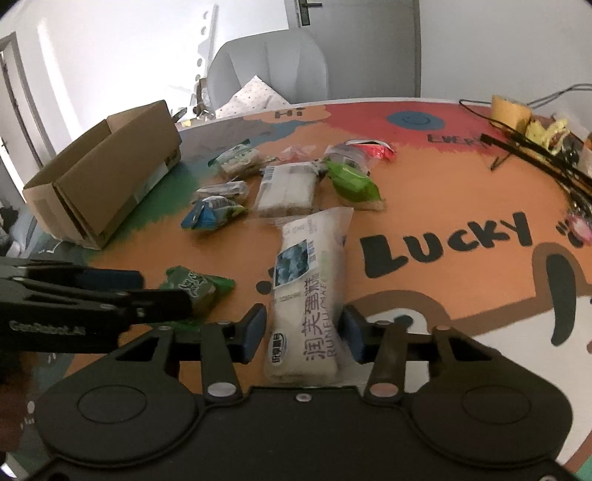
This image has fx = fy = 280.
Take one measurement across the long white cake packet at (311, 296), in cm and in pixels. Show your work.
True span ≈ 3.8 cm
Edges: (273, 293), (344, 299)
Apparent span = √((344 − 273)² + (299 − 293)²) = 71 px
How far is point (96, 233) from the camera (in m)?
0.233
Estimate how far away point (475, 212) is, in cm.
22.0
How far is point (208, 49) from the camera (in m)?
1.408
